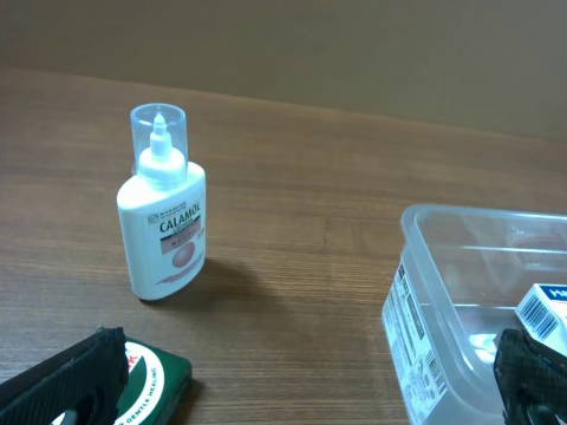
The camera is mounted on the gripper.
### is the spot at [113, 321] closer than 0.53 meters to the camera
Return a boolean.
True

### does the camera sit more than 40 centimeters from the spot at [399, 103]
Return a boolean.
True

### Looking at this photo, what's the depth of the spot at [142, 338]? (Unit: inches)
About 10.4 inches

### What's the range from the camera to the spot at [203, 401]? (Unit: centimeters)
About 23.5 centimeters

